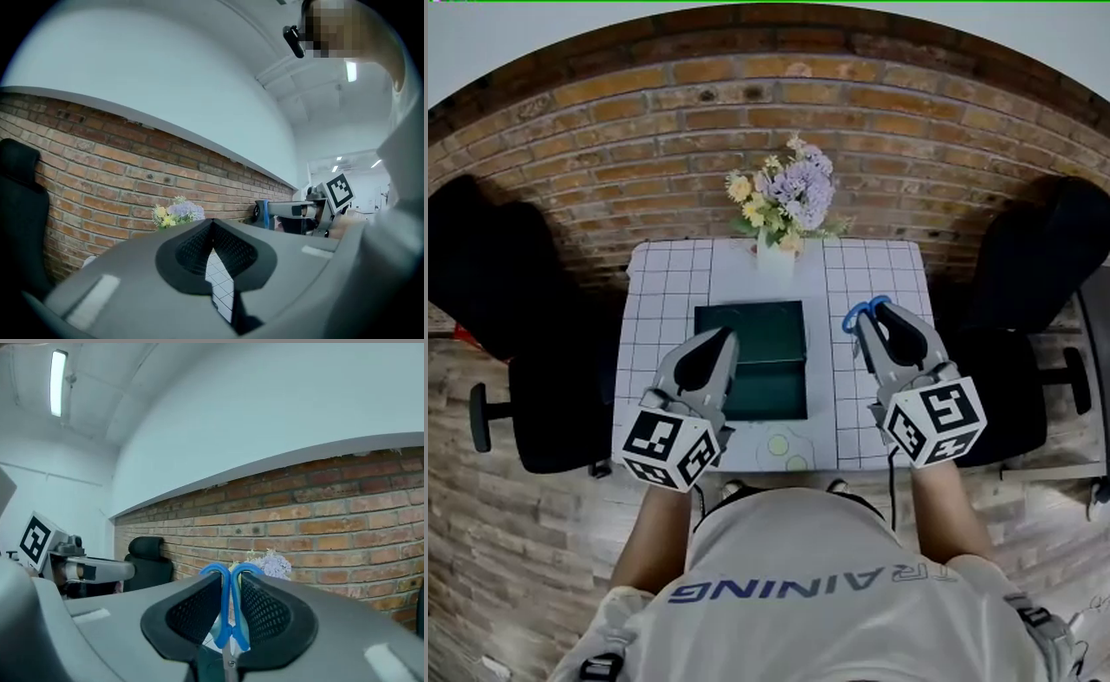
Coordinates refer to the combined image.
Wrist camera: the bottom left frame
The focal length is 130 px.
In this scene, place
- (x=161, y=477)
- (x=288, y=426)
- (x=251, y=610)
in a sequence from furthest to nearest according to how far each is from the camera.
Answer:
(x=161, y=477) → (x=288, y=426) → (x=251, y=610)

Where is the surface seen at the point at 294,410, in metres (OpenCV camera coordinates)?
(0.259, -0.340, 0.308)

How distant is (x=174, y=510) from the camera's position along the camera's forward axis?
0.924m

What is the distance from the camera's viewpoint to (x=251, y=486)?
0.541 m

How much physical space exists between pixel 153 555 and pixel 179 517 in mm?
337

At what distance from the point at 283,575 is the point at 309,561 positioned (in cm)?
15.3

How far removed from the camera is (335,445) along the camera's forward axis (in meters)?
0.244

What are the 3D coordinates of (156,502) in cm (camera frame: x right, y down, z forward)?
(-49.6, -8.3, 114.1)

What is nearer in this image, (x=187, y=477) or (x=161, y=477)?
(x=187, y=477)

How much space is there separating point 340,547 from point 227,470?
0.483 metres

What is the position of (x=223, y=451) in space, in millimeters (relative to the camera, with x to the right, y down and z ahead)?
(41, -242, 489)

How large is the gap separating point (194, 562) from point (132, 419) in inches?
108.00

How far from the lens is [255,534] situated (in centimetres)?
50.9

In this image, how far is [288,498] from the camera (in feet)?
1.412

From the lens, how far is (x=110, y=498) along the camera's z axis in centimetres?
245.0

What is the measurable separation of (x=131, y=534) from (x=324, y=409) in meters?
2.031

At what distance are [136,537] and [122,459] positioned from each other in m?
1.570

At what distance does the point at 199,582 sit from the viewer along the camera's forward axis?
0.282 feet

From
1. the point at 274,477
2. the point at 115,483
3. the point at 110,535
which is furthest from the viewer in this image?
the point at 110,535

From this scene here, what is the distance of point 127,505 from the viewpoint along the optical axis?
1356 mm

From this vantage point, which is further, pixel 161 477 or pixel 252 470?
pixel 161 477

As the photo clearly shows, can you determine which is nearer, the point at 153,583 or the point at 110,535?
the point at 153,583

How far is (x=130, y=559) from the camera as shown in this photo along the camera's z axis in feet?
3.307
